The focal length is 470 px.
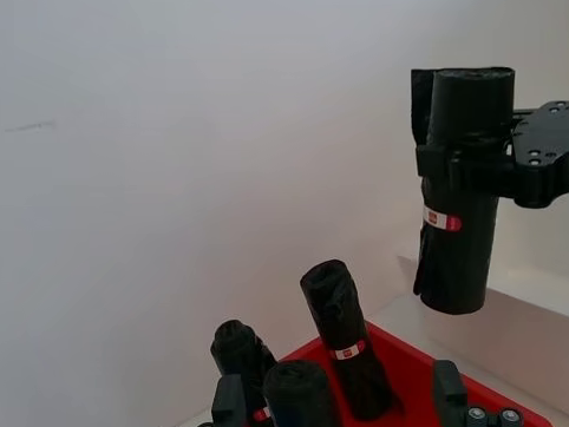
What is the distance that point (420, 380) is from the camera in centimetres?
40.0

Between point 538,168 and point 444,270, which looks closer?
point 538,168

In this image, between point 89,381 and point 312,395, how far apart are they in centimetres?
30.3

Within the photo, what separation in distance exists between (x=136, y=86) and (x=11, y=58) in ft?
0.336

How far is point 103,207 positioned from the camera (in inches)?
18.23

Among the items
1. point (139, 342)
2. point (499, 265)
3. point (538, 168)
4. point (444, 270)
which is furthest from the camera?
point (499, 265)

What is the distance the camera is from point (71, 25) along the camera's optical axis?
435 mm

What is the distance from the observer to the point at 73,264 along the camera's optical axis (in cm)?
45.8

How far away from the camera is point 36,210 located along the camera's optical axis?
0.440 meters

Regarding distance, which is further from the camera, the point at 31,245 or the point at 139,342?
the point at 139,342

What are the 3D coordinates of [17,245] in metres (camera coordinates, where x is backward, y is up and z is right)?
(-0.436, -0.030, -0.241)

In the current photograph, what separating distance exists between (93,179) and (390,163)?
0.350 meters

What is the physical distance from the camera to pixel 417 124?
0.295 m

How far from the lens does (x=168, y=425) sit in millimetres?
518

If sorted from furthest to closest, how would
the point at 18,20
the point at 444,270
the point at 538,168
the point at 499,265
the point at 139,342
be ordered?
the point at 499,265 → the point at 139,342 → the point at 18,20 → the point at 444,270 → the point at 538,168

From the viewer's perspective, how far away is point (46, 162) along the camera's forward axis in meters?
0.439

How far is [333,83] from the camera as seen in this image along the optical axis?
550mm

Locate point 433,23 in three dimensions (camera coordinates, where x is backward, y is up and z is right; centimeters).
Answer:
(-59.8, 24.7, 19.4)

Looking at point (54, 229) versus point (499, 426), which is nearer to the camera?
point (499, 426)

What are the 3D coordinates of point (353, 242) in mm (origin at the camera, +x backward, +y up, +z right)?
(-592, -37, 89)

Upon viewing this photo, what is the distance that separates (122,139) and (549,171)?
37.9 cm

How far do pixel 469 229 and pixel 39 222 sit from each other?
376mm

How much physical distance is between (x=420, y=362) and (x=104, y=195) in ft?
1.097
